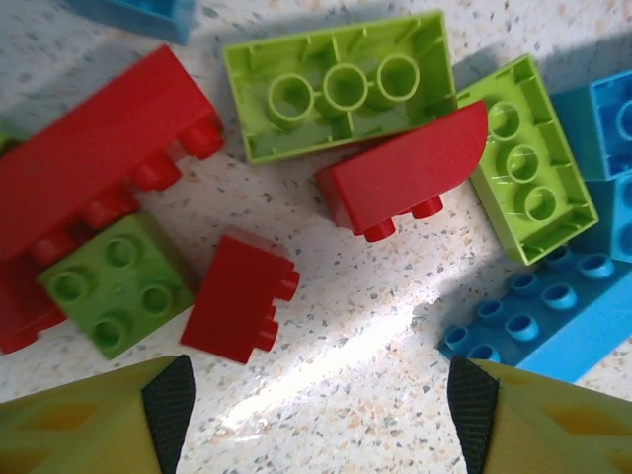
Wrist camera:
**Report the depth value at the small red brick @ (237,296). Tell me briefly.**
Roughly 102 mm.

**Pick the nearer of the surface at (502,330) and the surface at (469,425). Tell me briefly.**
Looks like the surface at (469,425).

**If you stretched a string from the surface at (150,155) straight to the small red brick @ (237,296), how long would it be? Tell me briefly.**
Approximately 42 mm.

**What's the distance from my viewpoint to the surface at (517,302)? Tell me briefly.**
Around 139 mm.

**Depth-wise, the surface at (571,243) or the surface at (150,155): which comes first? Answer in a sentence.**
The surface at (150,155) is the nearer one.

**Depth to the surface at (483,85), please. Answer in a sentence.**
Its depth is about 127 mm.

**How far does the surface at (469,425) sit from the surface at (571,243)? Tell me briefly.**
Roughly 100 mm in a straight line.

